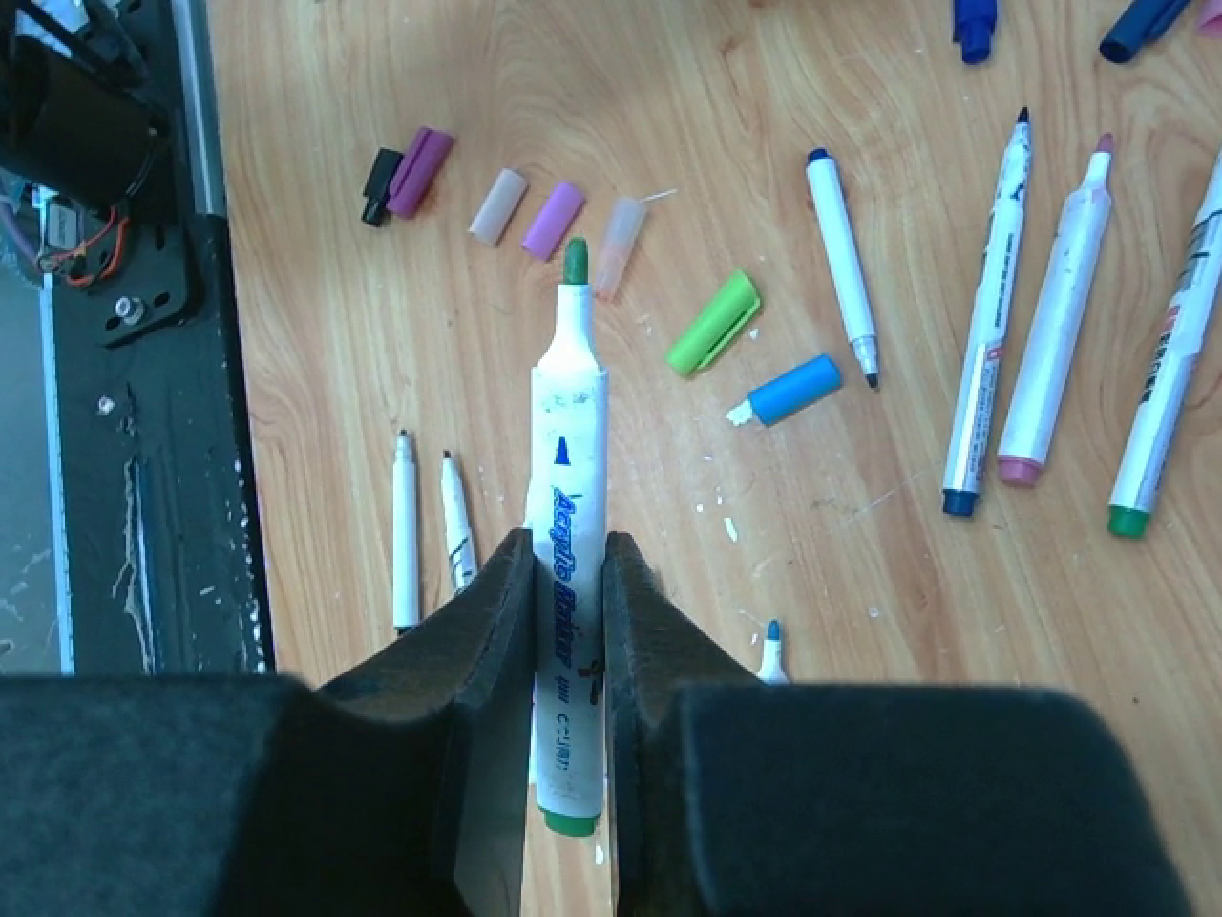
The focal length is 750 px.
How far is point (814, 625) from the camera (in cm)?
24.7
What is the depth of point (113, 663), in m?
0.36
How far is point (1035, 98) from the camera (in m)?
0.24
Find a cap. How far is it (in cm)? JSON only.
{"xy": [736, 300], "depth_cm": 26.2}
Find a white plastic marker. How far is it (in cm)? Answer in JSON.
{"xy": [1028, 428], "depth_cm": 22.3}
